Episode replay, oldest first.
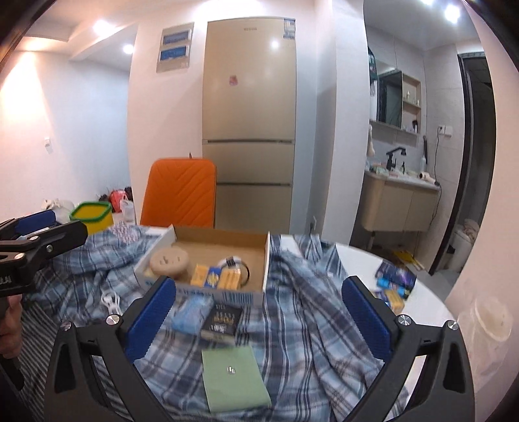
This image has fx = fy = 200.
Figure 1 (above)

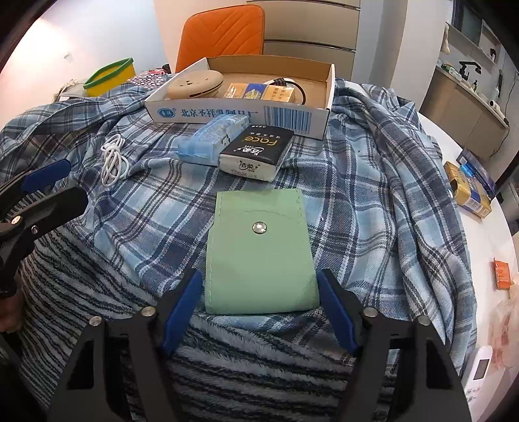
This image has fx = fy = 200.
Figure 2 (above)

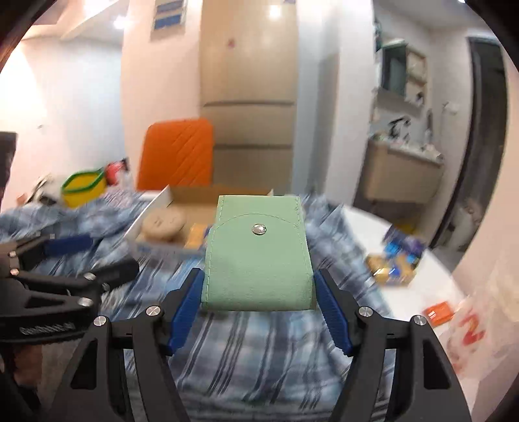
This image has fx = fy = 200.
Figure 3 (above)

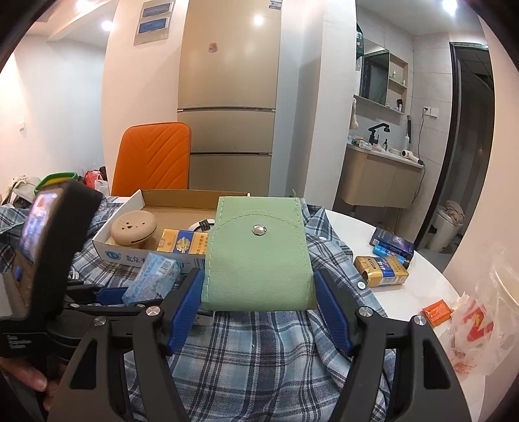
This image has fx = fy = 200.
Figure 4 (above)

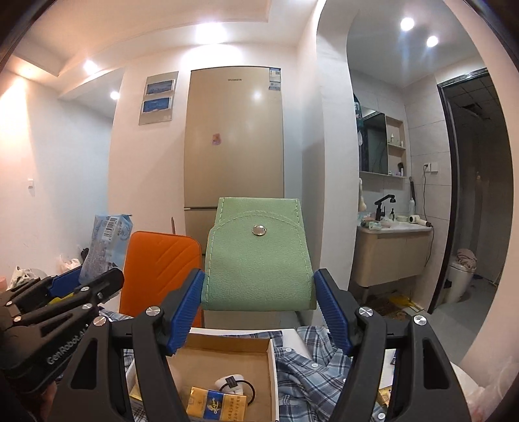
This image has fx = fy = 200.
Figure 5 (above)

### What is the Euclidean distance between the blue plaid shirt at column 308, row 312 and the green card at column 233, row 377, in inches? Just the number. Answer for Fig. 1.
6.0

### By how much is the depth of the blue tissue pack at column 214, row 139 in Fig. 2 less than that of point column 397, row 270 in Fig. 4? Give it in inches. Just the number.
3.7

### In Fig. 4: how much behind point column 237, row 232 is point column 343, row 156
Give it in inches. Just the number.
39.8

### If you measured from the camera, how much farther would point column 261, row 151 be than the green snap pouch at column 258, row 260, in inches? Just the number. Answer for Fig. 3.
36.5

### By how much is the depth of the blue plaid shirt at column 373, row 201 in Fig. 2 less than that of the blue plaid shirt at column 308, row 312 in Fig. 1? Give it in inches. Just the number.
5.3

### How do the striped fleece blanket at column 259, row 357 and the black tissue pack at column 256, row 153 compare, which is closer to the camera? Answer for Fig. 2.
striped fleece blanket

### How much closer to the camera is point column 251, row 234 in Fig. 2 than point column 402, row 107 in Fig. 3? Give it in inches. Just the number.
42.9

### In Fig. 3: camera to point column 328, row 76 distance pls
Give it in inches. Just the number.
39.6

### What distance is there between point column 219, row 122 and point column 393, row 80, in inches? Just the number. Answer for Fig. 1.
62.4

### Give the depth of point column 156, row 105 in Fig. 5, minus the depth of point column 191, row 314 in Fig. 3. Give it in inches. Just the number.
48.5

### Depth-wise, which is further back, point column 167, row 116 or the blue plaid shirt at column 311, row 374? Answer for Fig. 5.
point column 167, row 116

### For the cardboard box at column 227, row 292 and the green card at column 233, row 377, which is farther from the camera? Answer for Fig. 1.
cardboard box

